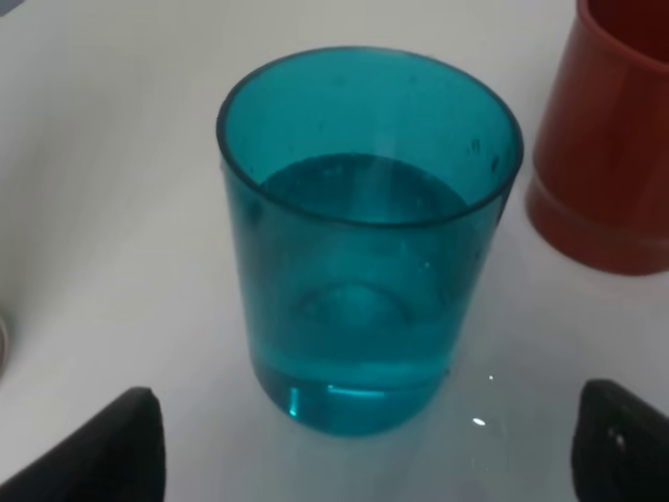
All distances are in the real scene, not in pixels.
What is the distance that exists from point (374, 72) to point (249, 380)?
105 millimetres

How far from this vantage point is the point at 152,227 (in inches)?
10.04

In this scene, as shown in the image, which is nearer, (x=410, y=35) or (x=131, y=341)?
(x=131, y=341)

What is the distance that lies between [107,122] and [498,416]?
21.9 cm

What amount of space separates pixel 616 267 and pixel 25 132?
0.857 feet

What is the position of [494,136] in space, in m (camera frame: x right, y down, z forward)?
(0.045, -0.031, 0.179)

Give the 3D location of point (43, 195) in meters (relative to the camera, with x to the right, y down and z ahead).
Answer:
(-0.119, -0.022, 0.265)

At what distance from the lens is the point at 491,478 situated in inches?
7.46

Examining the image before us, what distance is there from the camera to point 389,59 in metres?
0.188

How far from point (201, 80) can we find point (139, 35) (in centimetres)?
6.0

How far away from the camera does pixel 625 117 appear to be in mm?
206

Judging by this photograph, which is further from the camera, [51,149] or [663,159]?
[51,149]

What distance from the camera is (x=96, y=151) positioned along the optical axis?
287 millimetres

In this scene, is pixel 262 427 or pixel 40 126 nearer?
pixel 262 427

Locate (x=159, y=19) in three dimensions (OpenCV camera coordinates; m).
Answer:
(-0.102, -0.135, 0.378)

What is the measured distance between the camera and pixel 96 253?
0.243 metres

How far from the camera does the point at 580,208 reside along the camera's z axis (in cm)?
23.7

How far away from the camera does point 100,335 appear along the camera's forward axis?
0.217 m

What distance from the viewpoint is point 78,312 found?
22.3 centimetres

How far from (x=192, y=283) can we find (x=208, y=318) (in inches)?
0.70

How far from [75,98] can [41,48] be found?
0.185ft
